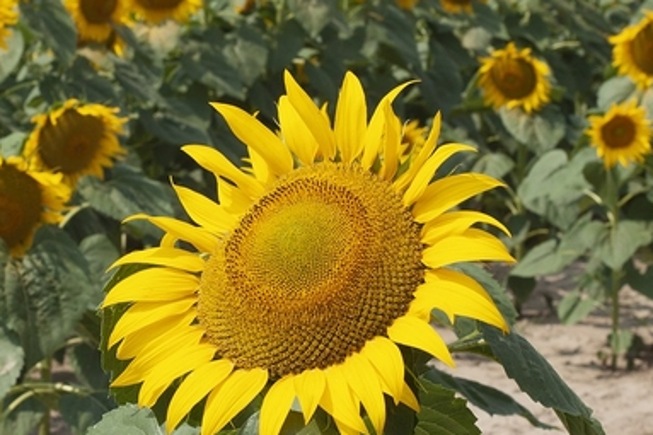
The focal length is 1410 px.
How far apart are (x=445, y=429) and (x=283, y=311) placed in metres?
0.21

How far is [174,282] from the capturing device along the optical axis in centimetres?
137

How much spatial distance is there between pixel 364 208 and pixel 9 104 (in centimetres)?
374

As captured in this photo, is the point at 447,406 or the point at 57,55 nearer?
the point at 447,406

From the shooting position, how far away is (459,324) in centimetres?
158

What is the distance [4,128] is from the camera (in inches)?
184

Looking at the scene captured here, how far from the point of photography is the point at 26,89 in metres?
5.16

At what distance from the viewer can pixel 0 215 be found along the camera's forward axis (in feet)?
9.85

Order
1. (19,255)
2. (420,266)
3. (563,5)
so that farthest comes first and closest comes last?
(563,5) > (19,255) > (420,266)

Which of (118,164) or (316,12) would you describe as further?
(316,12)

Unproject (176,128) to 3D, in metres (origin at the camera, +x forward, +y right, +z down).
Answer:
(4.96, -0.53, -0.31)

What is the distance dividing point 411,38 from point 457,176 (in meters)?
5.16

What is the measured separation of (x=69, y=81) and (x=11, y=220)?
1.76 m

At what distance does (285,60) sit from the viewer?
5970mm

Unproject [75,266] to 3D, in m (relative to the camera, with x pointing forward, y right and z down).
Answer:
(2.97, -0.53, 0.11)

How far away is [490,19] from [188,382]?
20.7 feet

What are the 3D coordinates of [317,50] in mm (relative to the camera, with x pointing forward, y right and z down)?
(6348, -39, -749)

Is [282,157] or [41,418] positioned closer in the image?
[282,157]

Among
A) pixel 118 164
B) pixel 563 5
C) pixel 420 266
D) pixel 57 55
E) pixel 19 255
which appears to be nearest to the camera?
pixel 420 266

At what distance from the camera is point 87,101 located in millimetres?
4636

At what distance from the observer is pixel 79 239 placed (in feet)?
12.6

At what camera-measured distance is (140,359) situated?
4.36ft

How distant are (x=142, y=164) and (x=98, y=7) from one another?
0.59 meters
